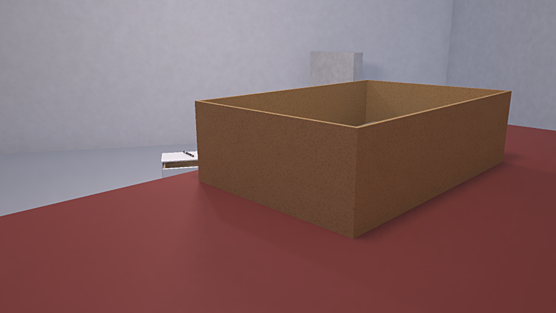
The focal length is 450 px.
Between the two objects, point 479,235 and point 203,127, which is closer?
point 479,235

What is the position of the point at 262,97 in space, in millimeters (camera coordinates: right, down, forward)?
(-35, -134, 1035)

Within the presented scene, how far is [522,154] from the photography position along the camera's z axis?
3.794ft

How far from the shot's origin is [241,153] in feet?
2.75

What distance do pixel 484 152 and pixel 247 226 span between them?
58.6 cm

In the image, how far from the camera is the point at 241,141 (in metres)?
0.83

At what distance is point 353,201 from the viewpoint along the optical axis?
67.0 centimetres

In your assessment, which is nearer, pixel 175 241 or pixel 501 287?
pixel 501 287

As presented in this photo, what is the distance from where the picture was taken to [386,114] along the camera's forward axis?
1.29m

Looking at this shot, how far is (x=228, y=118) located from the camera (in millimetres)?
847

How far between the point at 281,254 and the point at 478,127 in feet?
1.81

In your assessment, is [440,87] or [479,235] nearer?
[479,235]

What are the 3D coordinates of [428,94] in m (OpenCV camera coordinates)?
(0.394, -0.162, 1.186)

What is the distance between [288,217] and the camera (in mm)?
764

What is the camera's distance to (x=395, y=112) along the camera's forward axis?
1.26 m

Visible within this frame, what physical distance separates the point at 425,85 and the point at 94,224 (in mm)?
872

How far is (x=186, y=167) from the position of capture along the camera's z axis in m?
2.32

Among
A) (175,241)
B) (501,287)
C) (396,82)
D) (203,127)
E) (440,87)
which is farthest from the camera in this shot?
(396,82)

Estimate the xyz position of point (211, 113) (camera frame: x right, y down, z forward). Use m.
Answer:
(-0.130, -0.084, 0.883)

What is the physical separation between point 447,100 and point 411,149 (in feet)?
1.52

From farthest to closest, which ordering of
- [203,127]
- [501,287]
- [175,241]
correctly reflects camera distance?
[203,127]
[175,241]
[501,287]

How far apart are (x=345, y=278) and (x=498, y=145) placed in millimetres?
664

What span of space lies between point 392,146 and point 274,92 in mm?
413
